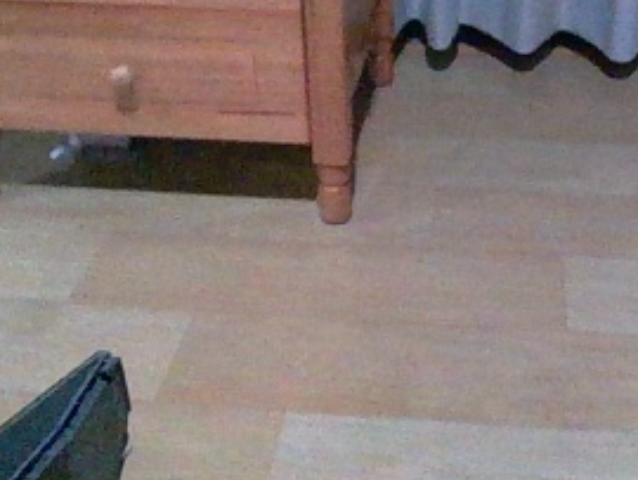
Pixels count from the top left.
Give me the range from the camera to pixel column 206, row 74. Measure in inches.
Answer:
35.7 inches or so.
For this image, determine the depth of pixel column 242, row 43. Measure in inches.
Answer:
I'd estimate 35.0 inches.
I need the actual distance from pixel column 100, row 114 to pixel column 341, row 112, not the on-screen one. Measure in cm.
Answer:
Straight line: 23.7 centimetres.
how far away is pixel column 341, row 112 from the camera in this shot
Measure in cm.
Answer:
I'd estimate 91.6 centimetres.
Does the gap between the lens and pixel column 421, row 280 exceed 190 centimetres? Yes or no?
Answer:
no
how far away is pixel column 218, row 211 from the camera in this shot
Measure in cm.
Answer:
111.6 centimetres.
